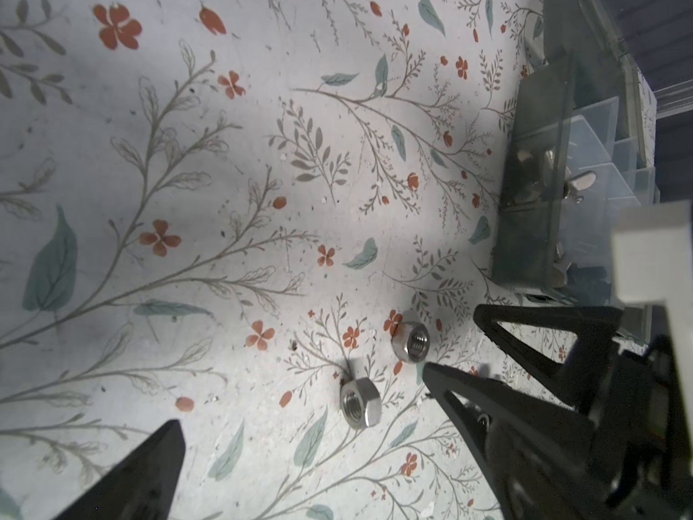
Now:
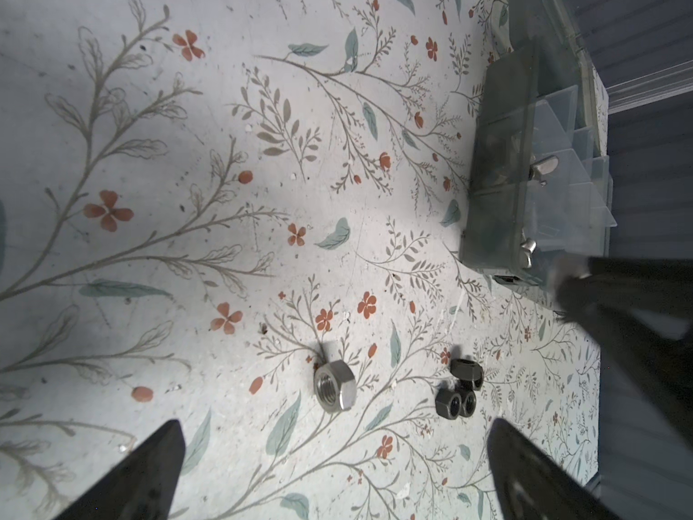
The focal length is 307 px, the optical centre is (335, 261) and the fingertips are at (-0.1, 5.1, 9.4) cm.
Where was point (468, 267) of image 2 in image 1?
[498, 285]
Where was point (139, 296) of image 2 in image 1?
[183, 314]
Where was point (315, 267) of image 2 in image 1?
[343, 286]
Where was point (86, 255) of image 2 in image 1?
[141, 278]
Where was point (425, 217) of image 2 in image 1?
[453, 235]
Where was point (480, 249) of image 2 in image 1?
[511, 267]
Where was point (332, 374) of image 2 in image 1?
[358, 391]
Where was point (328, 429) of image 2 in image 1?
[353, 444]
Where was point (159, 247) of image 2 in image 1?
[202, 270]
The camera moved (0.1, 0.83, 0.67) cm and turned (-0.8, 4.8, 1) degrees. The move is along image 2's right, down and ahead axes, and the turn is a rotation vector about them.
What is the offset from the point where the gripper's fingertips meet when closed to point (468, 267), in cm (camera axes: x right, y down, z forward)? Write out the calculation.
Same point in image 1: (498, 285)
Lens distortion: small, but non-square pixels can throw off triangulation
Estimated depth ≈ 27.3 cm
Right of the camera = (x − centre x) × depth / focal length = (468 − 335) × 27.3 / 307 = 11.8 cm
Down from the camera = (y − centre y) × depth / focal length = (267 − 261) × 27.3 / 307 = 0.5 cm
From the fingertips = (right, down, depth) − fingertips = (11.8, 0.5, 27.3) − (-0.1, 5.1, 9.4) = (11.9, -4.6, 17.9) cm
Is that point where the fingertips would close? no
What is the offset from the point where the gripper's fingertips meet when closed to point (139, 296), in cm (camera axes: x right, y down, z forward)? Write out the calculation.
Same point in image 1: (183, 314)
Lens distortion: small
Corrected for the turn = (183, 314) rotated by (0.8, -4.8, -1) degrees = (151, 315)
Parallax in y = 315 − 296 = 19 px
Pixels from centre = 315 − 261 = 54 px
Depth = (focal length × move down − pixels from centre × move ahead) / parallax = (307 × 0.83 − 54 × 0.67) / 19 = (254.81 − 36.18) / 19 = 218.63 / 19 = 11.5 cm
Right of the camera = (x − centre x) × depth / focal length = (139 − 335) × 11.5 / 307 = -7.3 cm
Down from the camera = (y − centre y) × depth / focal length = (296 − 261) × 11.5 / 307 = 1.3 cm
From the fingertips = (right, down, depth) − fingertips = (-7.3, 1.3, 11.5) − (-0.1, 5.1, 9.4) = (-7.2, -3.8, 2.1) cm
Is that point where the fingertips would close? no
